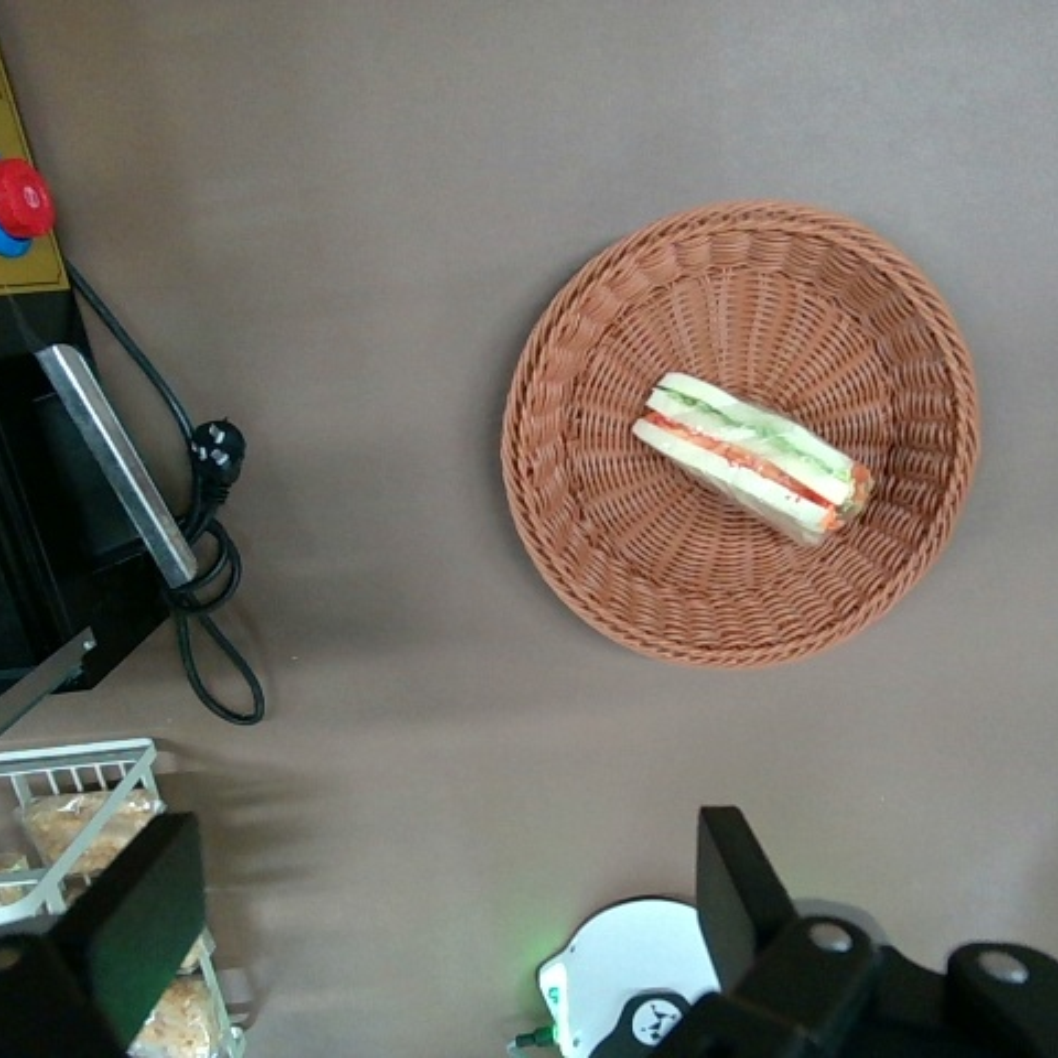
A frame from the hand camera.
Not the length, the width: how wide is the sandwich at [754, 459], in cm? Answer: 5.5
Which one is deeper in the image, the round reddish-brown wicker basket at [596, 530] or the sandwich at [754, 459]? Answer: round reddish-brown wicker basket
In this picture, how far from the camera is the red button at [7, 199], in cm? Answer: 45.8
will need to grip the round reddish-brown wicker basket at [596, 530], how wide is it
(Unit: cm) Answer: 29.5
